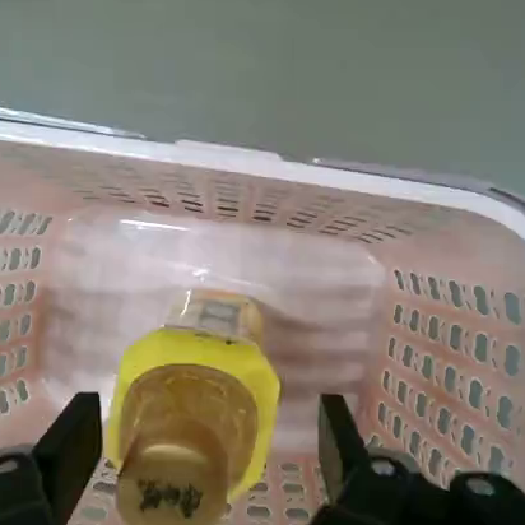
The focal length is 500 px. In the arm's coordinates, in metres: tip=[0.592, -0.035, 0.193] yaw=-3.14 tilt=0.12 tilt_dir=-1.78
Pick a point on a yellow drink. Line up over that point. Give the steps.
Yellow drink: pixel (195, 416)
Where the gripper would land: (211, 410)
Offset right in the image ≈ -0.005 m
Offset up in the image ≈ 0.002 m
Image right, in the arm's axes = (cos(yaw), sin(yaw)) = (cos(-3.14), sin(-3.14)) = (-1.000, -0.002)
Image up, in the arm's axes = (-sin(yaw), cos(yaw)) = (0.002, -1.000)
Move = offset right · image right + offset up · image up = -0.005 · (-1.000, -0.002) + 0.002 · (0.002, -1.000) = (0.005, -0.002) m
Goal = tip + move = (0.592, -0.035) + (0.005, -0.002) = (0.597, -0.037) m
Length of the move = √(0.005² + (-0.002)²) = 0.005 m
Already lined up (within 0.02 m)? 0.005 < 0.02, so yes
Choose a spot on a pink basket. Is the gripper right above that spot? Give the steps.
Pink basket: pixel (491, 210)
Where the gripper would land: (211, 410)
Offset right in the image ≈ 0.100 m
Offset up in the image ≈ 0.064 m
Image right, in the arm's axes = (cos(yaw), sin(yaw)) = (cos(-3.14), sin(-3.14)) = (-1.000, -0.002)
Image up, in the arm's axes = (-sin(yaw), cos(yaw)) = (0.002, -1.000)
Move = offset right · image right + offset up · image up = 0.100 · (-1.000, -0.002) + 0.064 · (0.002, -1.000) = (-0.100, -0.064) m
Goal = tip + move = (0.592, -0.035) + (-0.100, -0.064) = (0.492, -0.099) m
Length of the move = √((-0.100)² + (-0.064)²) = 0.119 m
Lined up (within 0.02 m)? 0.119 ≥ 0.02, so no
